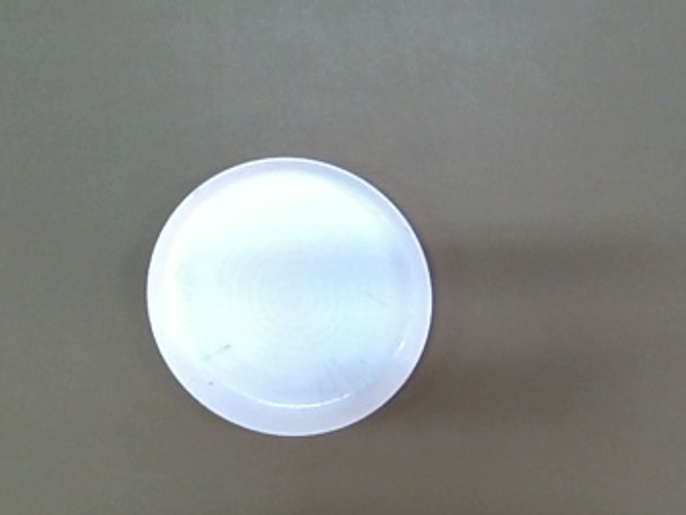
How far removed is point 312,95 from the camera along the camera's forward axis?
19.58 inches

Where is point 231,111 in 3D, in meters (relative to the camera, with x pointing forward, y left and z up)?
(0.503, 0.070, 0.093)

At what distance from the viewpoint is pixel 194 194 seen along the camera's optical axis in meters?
0.492

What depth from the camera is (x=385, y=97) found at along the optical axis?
0.494m

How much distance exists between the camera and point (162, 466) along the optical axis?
544mm

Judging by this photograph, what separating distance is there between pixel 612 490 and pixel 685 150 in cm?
23.9

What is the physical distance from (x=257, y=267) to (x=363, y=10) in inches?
6.98

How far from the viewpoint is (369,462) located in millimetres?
531

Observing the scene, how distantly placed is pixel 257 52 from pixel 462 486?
1.061 feet

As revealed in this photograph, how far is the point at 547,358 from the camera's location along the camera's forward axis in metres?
0.509

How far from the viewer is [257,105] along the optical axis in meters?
0.501

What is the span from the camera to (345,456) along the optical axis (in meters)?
0.532

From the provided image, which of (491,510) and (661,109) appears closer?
(661,109)

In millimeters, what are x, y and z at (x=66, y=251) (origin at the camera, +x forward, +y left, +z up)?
(526, 183, 3)

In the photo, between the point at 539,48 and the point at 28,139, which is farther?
the point at 28,139

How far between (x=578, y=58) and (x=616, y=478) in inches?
11.34

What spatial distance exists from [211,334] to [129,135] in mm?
140

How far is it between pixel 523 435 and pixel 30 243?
0.358 meters

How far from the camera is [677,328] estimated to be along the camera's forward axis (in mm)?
498

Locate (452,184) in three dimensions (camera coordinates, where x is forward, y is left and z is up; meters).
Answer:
(0.498, -0.072, 0.047)

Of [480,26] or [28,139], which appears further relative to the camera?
[28,139]
